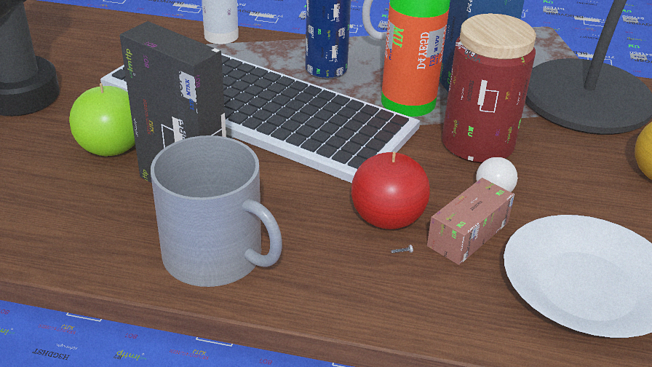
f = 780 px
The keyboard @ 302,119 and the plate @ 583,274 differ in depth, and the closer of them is the plate.
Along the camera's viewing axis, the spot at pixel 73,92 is 929 millimeters out.
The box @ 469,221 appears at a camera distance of 707 millimeters.
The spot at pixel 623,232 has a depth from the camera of 728 millimeters.
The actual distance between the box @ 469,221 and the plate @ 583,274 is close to 113 millimeters.
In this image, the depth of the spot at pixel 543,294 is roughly 682 millimeters.
